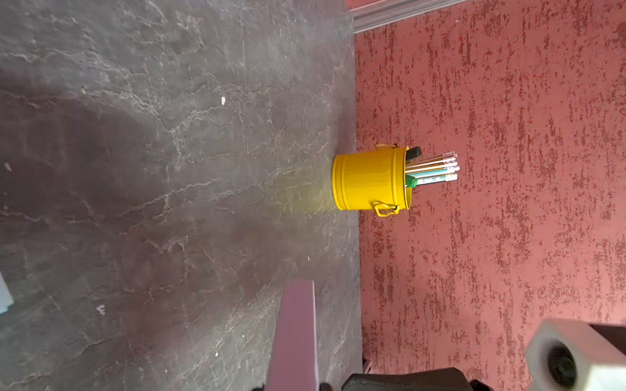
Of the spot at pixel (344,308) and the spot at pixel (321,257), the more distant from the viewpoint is the spot at pixel (344,308).
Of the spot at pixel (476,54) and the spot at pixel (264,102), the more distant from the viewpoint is the spot at pixel (476,54).
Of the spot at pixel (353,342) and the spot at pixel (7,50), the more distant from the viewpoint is the spot at pixel (353,342).
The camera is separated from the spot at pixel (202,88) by 255 millimetres.
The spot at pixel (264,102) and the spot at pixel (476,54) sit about 531 millimetres from each other.
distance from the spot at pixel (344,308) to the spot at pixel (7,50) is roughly 546 millimetres
